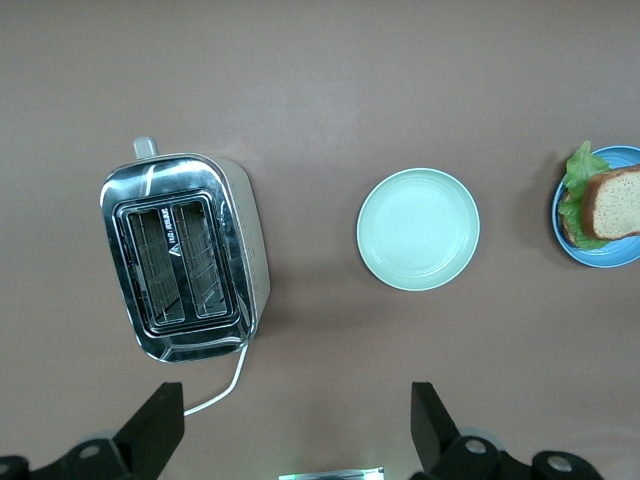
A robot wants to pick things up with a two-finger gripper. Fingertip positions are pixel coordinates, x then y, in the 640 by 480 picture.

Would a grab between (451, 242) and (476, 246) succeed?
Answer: Yes

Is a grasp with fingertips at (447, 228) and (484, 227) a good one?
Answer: Yes

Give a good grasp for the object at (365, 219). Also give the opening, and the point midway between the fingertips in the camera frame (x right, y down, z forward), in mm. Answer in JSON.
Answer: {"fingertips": [[442, 229], [489, 227]], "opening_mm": 78, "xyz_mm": [235, -26, 638]}

